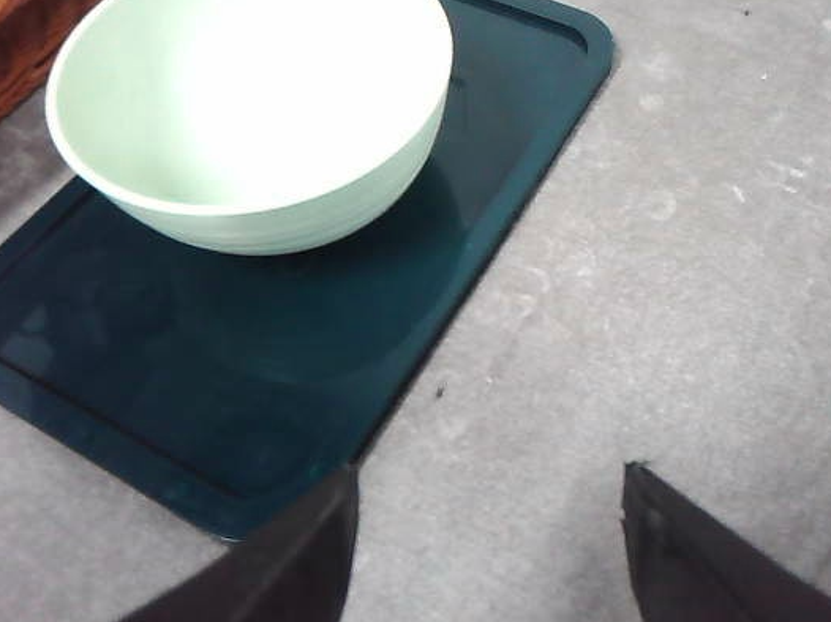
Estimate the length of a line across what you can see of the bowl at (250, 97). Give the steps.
Physical size: about 12.5 cm
Opposite edges: (46, 97), (444, 97)
Apparent size = 444 - 46 = 398 px
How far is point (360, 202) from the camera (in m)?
0.23
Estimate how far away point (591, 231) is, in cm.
27.7
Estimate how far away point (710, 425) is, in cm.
23.7
